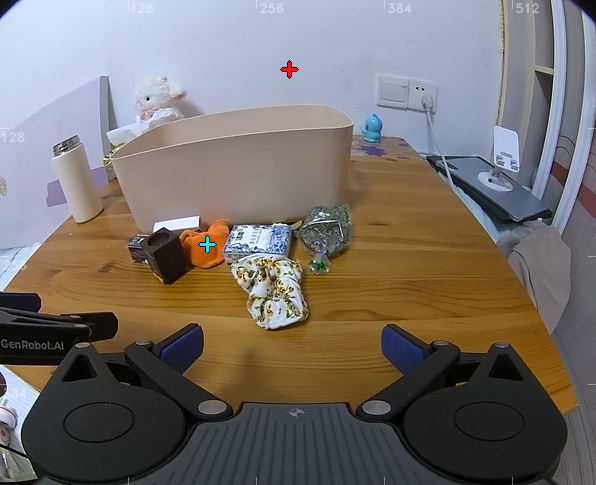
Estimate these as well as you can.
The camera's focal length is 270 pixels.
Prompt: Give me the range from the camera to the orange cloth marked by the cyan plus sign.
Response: 28.3 cm or so.

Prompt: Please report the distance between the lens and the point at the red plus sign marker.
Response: Somewhere near 60.4 cm.

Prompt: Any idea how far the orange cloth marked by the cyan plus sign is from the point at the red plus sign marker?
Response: Roughly 58.7 cm.

